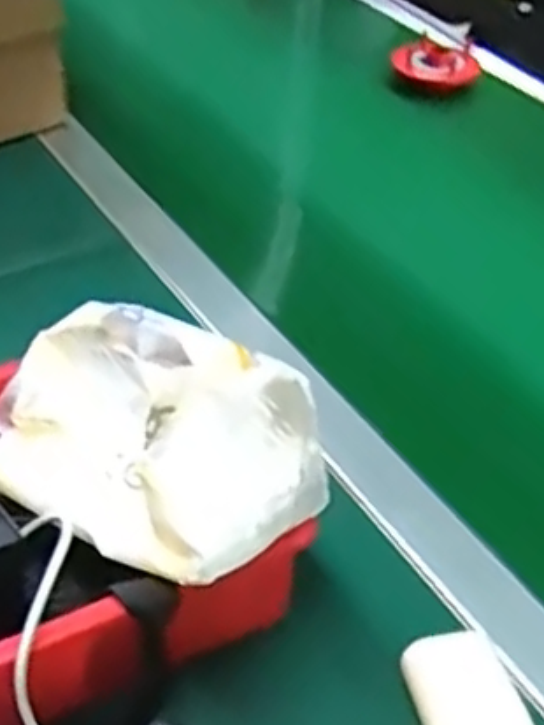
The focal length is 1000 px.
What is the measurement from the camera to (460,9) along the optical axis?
46.16 inches

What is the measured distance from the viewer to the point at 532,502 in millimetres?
1598

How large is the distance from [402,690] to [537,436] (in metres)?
1.133

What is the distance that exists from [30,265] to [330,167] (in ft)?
3.032

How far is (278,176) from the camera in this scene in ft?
5.131

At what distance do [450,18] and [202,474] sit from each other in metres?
0.917

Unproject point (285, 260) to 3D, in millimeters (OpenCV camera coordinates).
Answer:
(20, -163, 1609)

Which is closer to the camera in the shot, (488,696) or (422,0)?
(488,696)

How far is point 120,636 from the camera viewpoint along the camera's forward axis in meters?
0.440

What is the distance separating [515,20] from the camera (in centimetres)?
114.8

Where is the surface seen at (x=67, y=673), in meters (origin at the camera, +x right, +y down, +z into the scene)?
(-0.087, 0.132, 0.419)

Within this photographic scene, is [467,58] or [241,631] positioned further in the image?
[467,58]

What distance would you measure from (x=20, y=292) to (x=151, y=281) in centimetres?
9.8

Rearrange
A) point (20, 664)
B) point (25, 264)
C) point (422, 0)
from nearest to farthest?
point (20, 664)
point (25, 264)
point (422, 0)

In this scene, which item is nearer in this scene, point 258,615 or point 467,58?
point 258,615

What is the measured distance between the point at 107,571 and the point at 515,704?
0.184 metres

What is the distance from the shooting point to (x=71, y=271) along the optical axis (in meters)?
0.735

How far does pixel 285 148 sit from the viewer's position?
1.548 m

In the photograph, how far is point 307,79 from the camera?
1.449 meters

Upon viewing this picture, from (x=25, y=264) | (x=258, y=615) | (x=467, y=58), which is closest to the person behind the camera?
(x=258, y=615)

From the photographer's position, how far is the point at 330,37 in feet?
4.555

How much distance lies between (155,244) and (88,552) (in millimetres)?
447

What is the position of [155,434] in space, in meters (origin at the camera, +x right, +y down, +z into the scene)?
(-0.049, 0.030, 0.412)
